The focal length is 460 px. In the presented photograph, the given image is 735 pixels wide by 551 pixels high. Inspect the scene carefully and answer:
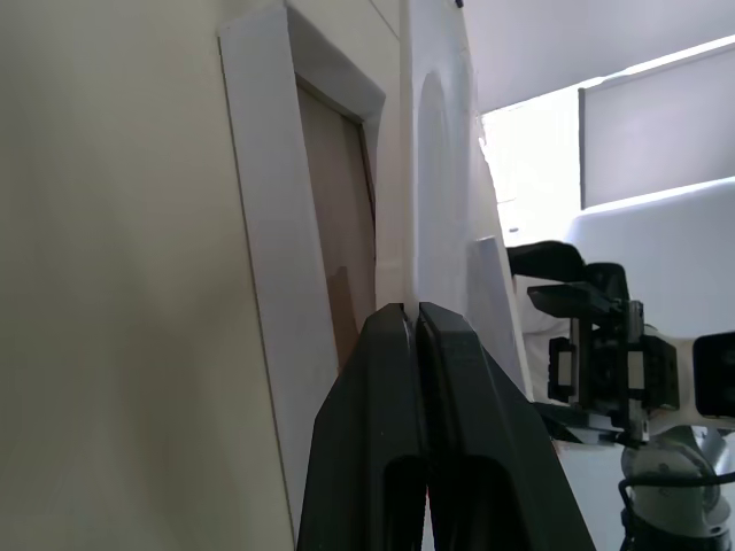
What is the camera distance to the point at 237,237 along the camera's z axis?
14.2cm

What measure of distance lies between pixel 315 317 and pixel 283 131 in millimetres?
59

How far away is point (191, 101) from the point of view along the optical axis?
0.443 feet

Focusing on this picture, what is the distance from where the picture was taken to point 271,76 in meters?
0.143

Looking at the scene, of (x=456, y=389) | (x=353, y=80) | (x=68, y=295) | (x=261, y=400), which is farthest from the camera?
(x=353, y=80)

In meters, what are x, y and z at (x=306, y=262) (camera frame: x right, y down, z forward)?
(-0.019, -0.004, 0.135)

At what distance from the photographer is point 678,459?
0.998 ft

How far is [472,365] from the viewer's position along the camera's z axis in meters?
0.069

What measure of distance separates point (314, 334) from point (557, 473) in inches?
3.34

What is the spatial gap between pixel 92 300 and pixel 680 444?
0.358 metres

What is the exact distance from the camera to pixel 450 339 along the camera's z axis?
0.245 ft

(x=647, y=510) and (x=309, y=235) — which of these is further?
(x=647, y=510)

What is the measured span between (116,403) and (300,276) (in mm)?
59

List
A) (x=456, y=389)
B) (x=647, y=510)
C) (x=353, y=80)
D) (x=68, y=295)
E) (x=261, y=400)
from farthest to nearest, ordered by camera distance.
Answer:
(x=647, y=510) → (x=353, y=80) → (x=261, y=400) → (x=68, y=295) → (x=456, y=389)

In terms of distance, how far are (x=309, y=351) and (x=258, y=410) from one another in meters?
0.023

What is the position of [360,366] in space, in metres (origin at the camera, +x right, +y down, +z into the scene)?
(-0.002, 0.014, 0.072)

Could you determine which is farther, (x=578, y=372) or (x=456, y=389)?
(x=578, y=372)

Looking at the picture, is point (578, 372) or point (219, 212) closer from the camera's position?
point (219, 212)

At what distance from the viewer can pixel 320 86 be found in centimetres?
19.4

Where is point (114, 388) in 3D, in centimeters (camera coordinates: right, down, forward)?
(-5.5, 2.4, 9.7)

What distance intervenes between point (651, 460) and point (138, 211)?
356 millimetres

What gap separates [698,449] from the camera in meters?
0.299

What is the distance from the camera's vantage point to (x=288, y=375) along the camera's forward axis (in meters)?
0.136
